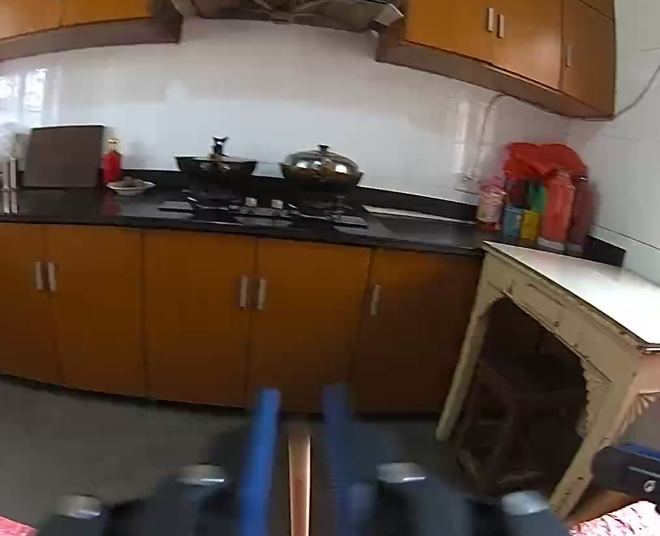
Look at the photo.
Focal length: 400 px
| depth reading for point (x=281, y=21) | 4.9 feet |
| measured distance point (x=281, y=21) to point (x=383, y=355) | 4.7 feet |
| closer one (point (x=482, y=410), point (x=421, y=210)) | point (x=482, y=410) |
| distance from camera to point (x=229, y=326) | 4.3 feet |
| depth to point (x=423, y=48) | 4.4 feet |
